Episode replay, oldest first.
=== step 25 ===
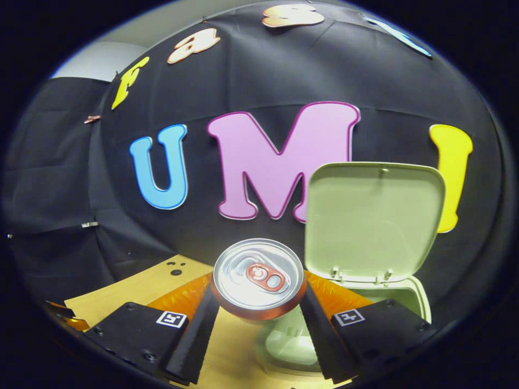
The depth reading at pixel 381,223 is 17.5 centimetres.
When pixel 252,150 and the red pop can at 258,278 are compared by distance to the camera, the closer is the red pop can at 258,278.
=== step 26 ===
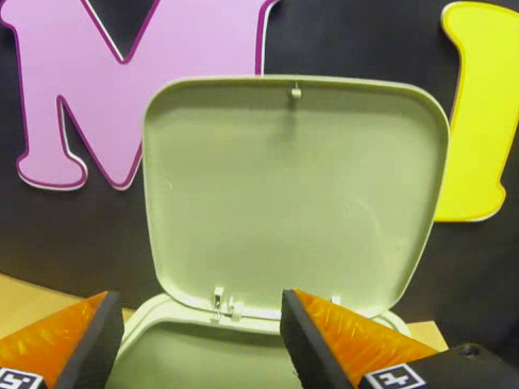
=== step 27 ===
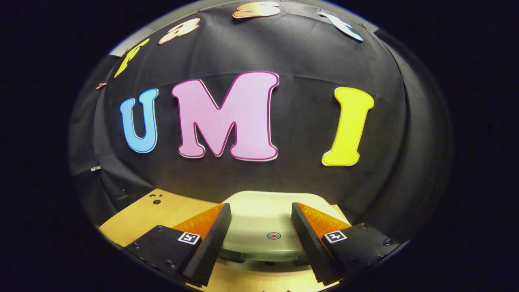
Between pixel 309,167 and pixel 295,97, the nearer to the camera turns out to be pixel 295,97.
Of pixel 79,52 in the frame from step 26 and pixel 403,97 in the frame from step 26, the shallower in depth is pixel 403,97 in the frame from step 26.
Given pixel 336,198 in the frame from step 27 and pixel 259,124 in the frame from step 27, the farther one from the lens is pixel 336,198 in the frame from step 27.
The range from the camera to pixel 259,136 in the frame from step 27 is 37.7 centimetres.
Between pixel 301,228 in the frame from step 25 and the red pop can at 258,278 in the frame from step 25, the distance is 32.8 centimetres.
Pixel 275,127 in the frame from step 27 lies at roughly 36.7 centimetres from the camera.
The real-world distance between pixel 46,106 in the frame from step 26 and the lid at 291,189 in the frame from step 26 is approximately 32.4 centimetres.
